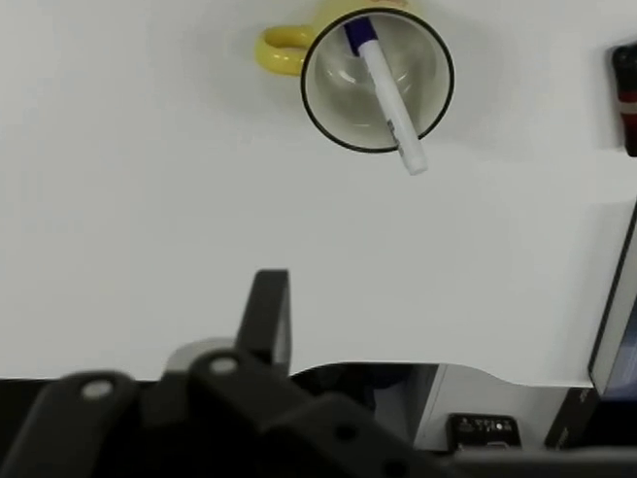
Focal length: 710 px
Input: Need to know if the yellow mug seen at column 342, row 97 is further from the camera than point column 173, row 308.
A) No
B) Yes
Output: A
